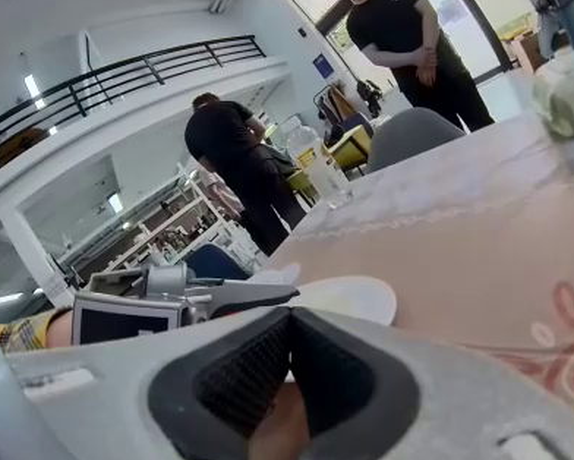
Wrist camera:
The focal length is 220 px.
Q: Depth ordering question: the spot at <195, 22> in front of the spot at <98, 254> relative to the camera? Return a boolean.
A: false
Q: Estimate how far the spot at <188, 377> lies from the spot at <202, 6> in the physical scene. Answer in cm. Answer in a sentence.
A: A string stretched from the spot at <202, 6> to the spot at <188, 377> would measure 600 cm.
Q: What is the distance between the camera and the spot at <188, 377>? Answer in cm. Answer in a sentence.
A: Judging by eye, the spot at <188, 377> is 6 cm from the camera.
Q: How far does the camera sit from the spot at <133, 62>? Answer in cm. Answer in a sentence.
A: The scene depth at the spot at <133, 62> is 244 cm.
Q: Checking: how far is the spot at <169, 32> from my camera right now? Answer in cm. Answer in a sentence.
A: The range from the camera to the spot at <169, 32> is 281 cm.
Q: How far apart, point to point, are the spot at <169, 32> and the spot at <280, 27>? Answer in cm. Answer in a sentence.
A: distance from the spot at <169, 32> to the spot at <280, 27> is roughly 217 cm
Q: Find the distance between the spot at <202, 6> and the camera. Answer in cm. Answer in a sentence.
A: Measured from the camera, the spot at <202, 6> is 317 cm away.
Q: Estimate the real-world distance between the spot at <133, 62> and the spot at <195, 22>. Answer in cm. Answer in a sentence.
A: The spot at <133, 62> and the spot at <195, 22> are 179 cm apart.
